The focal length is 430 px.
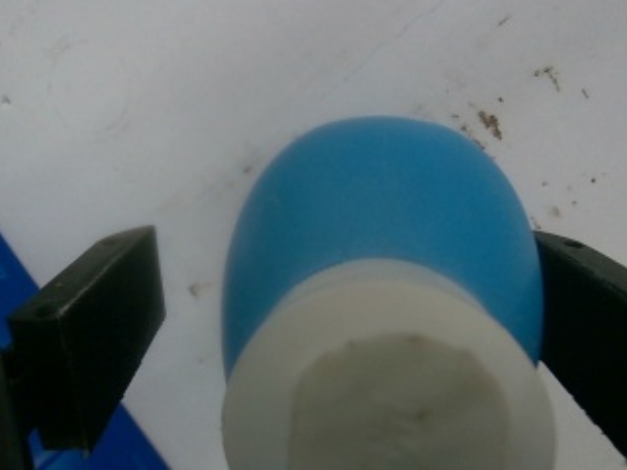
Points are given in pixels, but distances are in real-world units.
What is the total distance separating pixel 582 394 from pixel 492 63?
6.78 inches

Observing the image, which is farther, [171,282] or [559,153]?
[171,282]

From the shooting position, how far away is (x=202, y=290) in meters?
0.240

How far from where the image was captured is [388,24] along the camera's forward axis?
0.687 feet

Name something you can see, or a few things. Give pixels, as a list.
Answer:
- blue bottle [381, 243]

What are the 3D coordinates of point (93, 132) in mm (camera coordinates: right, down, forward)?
(-125, -58, 233)

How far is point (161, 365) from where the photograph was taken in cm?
25.0

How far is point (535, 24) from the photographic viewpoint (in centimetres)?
20.3

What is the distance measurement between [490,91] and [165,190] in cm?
17.6

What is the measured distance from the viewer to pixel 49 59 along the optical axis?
0.229 m

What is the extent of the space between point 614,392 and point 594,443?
0.659 ft

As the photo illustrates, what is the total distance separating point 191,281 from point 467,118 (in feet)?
0.559

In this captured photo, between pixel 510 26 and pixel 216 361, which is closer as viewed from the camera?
pixel 510 26

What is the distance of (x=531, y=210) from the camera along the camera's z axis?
0.707 feet

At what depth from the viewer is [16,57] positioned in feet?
0.758

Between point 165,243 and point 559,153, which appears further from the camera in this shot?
point 165,243

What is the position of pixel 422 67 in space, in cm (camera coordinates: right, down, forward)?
(5.3, -8.2, 21.1)

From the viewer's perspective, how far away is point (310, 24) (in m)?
0.213
